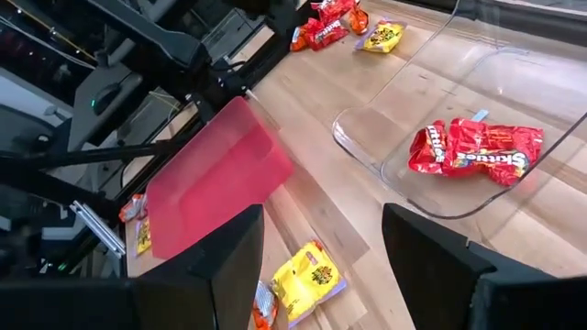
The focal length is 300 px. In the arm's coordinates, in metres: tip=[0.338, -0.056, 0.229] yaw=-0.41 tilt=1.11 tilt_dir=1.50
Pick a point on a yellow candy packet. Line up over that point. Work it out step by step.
Yellow candy packet: pixel (308, 280)
Spot straight below the gripper: (455, 318)
Offset right in the image: about -0.145 m
Offset up in the image: about 0.050 m
Image right, in the arm's axes = (cos(yaw), sin(yaw)) = (cos(-0.41), sin(-0.41)) = (0.917, -0.399)
Image up, in the arm's axes = (-sin(yaw), cos(yaw)) = (0.399, 0.917)
Move = offset right * image right + offset up * image up = -0.145 * (0.917, -0.399) + 0.050 * (0.399, 0.917) = (-0.113, 0.104) m
Goal = tip + move = (0.338, -0.056) + (-0.113, 0.104) = (0.225, 0.048) m
Length of the move = sqrt((-0.113)^2 + 0.104^2) = 0.154 m
Lined up already (within 0.02 m)? 0.154 >= 0.02, so no
